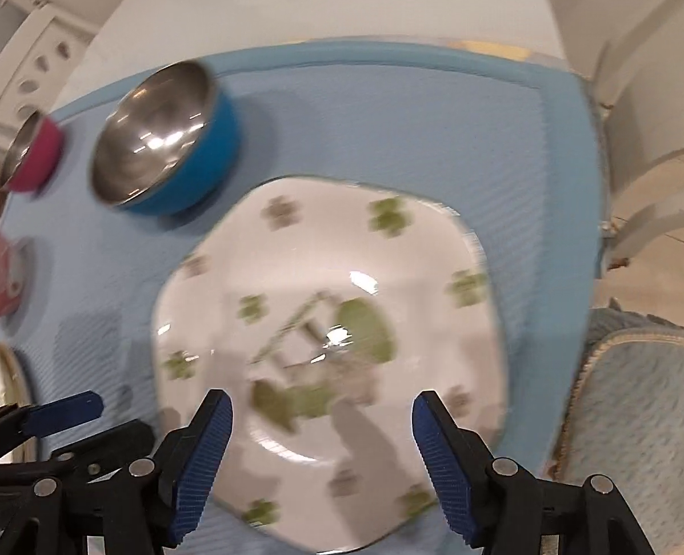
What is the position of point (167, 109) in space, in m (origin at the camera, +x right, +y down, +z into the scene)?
(-0.118, -0.120, 0.202)

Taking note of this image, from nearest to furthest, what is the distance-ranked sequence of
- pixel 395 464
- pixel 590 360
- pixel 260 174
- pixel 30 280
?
1. pixel 395 464
2. pixel 260 174
3. pixel 30 280
4. pixel 590 360

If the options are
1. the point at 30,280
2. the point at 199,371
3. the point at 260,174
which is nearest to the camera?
the point at 199,371

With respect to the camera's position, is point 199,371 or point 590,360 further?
point 590,360

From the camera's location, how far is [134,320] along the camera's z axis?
0.707 ft

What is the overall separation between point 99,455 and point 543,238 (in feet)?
0.843

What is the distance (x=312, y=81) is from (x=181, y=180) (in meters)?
0.114

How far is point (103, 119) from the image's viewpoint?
0.289 metres

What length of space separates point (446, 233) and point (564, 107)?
0.126 metres

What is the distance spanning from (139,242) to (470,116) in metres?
0.240

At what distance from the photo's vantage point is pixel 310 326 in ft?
0.574

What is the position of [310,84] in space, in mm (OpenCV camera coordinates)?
(-19, -134, 216)

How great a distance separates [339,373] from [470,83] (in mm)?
188

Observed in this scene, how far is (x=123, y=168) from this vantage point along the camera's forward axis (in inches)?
7.67

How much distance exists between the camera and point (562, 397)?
142mm

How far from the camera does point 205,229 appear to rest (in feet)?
0.703

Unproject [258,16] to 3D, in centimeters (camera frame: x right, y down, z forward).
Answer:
(-7.3, -25.1, 25.9)

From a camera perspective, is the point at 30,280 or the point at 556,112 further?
the point at 30,280

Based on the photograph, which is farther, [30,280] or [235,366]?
[30,280]

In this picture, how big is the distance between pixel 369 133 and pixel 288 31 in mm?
142

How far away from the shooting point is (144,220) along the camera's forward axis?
233 mm

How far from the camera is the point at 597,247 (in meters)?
0.152

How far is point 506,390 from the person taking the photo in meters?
0.152
